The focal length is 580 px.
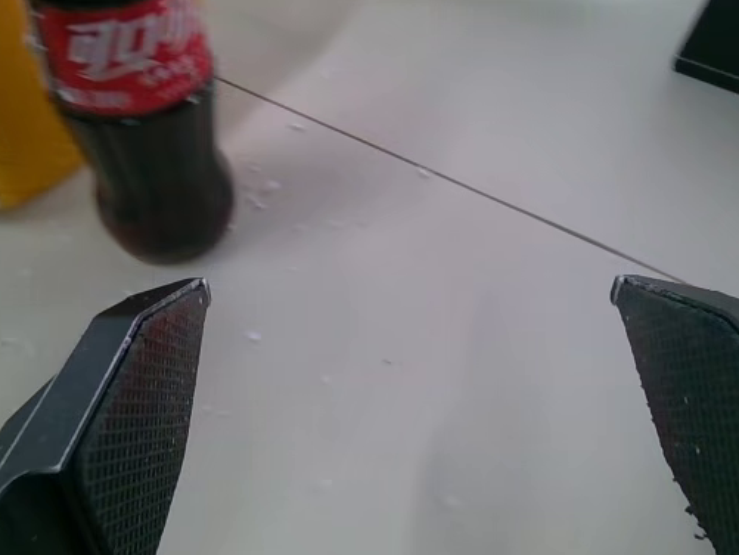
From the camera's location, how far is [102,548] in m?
0.061

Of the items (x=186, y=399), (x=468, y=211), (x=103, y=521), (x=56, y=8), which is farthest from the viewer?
(x=468, y=211)

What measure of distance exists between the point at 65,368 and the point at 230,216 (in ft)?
0.608

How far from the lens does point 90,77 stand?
6.30 inches

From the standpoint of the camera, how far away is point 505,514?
0.188 metres

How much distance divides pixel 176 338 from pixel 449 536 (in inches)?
5.22

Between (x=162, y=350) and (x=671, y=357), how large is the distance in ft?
0.238

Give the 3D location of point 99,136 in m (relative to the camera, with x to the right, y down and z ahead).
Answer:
(-0.085, -0.045, 0.176)

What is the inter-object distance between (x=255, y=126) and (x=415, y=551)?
0.689 ft

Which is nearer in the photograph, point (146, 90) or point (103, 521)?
point (103, 521)

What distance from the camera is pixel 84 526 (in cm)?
5.8

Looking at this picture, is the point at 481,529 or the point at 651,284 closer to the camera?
the point at 651,284

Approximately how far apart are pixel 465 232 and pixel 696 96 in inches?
8.02

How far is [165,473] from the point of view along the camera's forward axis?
3.04 inches

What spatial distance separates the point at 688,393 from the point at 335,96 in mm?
266

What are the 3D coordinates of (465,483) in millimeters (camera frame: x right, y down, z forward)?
(31, 67, 193)

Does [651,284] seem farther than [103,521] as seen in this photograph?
Yes

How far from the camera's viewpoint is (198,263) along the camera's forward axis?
0.240 metres

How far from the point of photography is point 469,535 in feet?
0.603

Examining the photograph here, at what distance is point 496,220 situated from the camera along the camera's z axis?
272 millimetres

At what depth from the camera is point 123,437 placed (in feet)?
0.212

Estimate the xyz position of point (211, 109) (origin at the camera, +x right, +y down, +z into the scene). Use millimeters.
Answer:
(-56, -59, 200)

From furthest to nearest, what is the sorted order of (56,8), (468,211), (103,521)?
(468,211), (56,8), (103,521)
